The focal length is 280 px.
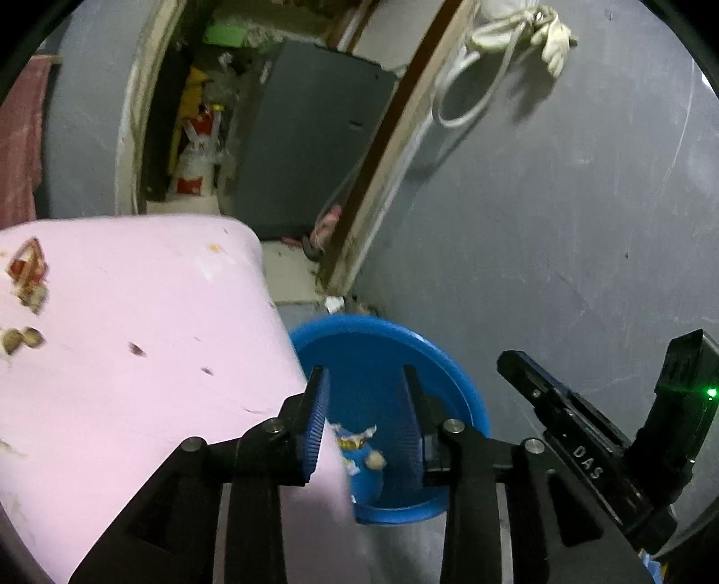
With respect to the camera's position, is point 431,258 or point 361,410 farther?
point 431,258

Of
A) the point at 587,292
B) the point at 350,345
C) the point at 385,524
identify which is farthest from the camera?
the point at 587,292

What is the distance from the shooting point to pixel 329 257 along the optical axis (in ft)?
3.340

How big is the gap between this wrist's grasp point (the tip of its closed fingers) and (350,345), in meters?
0.255

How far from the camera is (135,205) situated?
1.544 ft

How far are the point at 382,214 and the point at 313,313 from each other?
41.0 centimetres

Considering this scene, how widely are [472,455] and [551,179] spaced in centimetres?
67.2

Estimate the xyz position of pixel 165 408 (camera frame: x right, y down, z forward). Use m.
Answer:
(-0.103, 0.055, 0.110)

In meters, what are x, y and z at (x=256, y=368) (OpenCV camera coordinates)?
(-0.063, 0.040, 0.155)

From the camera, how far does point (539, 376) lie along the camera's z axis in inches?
5.60

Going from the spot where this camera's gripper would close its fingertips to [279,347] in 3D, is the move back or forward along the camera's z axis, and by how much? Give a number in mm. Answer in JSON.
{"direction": "forward", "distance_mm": 47}

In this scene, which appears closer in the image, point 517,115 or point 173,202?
point 517,115

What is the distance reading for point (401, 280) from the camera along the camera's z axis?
918 mm

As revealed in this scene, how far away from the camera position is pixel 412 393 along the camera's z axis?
0.316 feet

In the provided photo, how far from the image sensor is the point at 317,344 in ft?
1.130

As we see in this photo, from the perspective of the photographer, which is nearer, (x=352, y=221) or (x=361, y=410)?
(x=361, y=410)

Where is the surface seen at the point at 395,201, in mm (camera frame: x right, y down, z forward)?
(109, -318, 825)

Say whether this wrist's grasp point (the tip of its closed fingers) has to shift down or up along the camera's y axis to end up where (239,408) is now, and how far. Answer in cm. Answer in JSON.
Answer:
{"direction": "down", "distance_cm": 2.2}

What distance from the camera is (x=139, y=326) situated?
13.7cm

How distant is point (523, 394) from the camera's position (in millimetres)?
145

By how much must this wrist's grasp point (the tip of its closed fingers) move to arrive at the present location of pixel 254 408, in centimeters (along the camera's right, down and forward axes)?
(-5.8, 2.3, 0.4)

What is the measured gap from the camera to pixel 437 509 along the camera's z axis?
0.640 feet

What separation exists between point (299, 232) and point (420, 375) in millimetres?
992

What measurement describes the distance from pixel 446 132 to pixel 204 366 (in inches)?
33.77

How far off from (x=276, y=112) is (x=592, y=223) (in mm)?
985

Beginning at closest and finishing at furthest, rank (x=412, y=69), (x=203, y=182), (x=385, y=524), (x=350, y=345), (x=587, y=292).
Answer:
(x=385, y=524) < (x=350, y=345) < (x=587, y=292) < (x=412, y=69) < (x=203, y=182)

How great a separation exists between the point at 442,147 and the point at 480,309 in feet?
1.642
